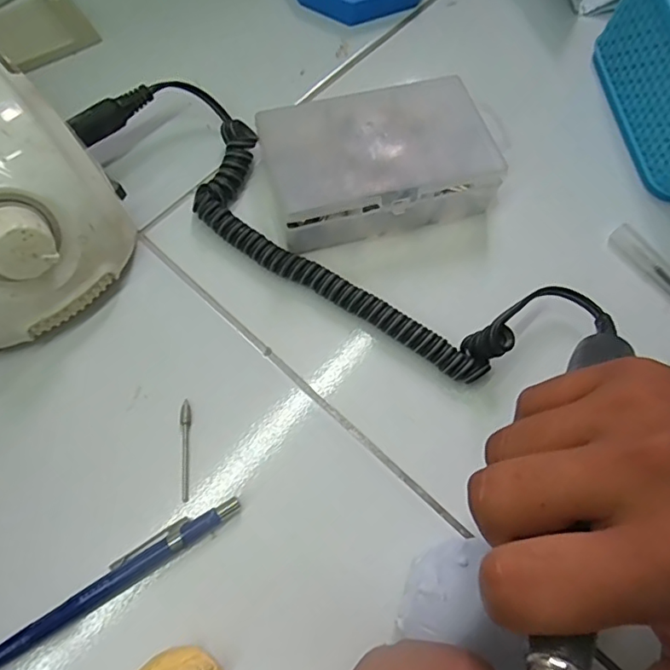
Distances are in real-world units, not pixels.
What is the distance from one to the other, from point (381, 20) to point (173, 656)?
37.2cm

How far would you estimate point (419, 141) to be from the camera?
272 millimetres

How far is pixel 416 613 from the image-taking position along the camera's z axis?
0.205 meters

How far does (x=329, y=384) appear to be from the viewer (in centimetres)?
26.0

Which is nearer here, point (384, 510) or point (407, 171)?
point (384, 510)

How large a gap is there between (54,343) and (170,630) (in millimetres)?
142

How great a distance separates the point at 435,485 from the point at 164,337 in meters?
0.149

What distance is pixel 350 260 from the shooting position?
0.284 metres

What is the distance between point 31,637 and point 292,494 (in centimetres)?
11.5

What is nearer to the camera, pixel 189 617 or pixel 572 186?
pixel 189 617

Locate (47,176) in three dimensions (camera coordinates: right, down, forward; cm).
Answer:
(-12.2, -6.7, 22.4)

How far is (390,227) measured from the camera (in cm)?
28.9

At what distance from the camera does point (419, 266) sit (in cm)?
28.8

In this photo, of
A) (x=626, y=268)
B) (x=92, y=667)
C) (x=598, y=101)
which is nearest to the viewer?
(x=92, y=667)

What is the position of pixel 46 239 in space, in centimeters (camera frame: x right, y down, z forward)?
(-11.7, -3.9, 21.6)

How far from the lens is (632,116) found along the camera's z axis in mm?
311

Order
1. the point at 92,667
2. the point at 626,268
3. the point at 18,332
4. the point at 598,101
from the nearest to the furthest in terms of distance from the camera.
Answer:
the point at 92,667 → the point at 18,332 → the point at 626,268 → the point at 598,101

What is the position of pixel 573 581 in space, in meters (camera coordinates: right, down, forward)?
(0.061, 0.063, 0.135)

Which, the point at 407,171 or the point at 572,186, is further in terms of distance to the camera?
the point at 572,186

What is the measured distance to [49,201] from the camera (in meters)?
0.226

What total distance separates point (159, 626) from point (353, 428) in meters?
0.117

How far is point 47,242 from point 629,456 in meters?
0.223

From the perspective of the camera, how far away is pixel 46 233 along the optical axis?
21.5cm
